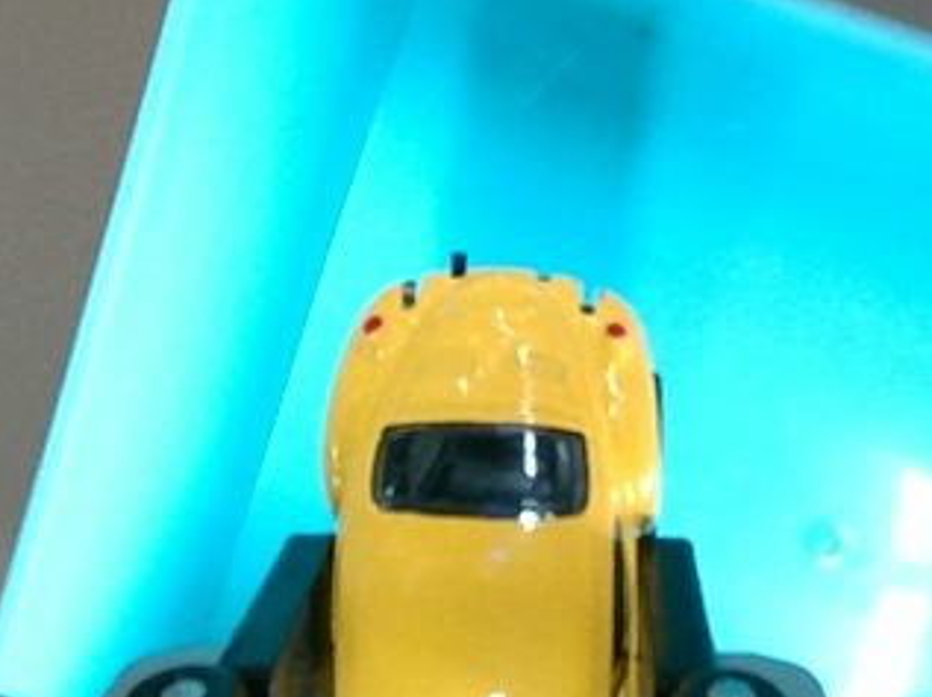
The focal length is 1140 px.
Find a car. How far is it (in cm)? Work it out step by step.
Pixel: (492, 616)
Edges: (332, 576), (650, 578)
Size in pixels = sqrt((650 - 332)^2 + (578 - 576)^2) = 318 px
Real size: about 4.0 cm
Distance from the camera = focal length * real size / size in pixels = 1140 * 4.0 / 318 = 14.3 cm
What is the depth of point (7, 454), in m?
0.33
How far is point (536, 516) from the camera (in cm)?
14.0
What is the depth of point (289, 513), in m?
0.32
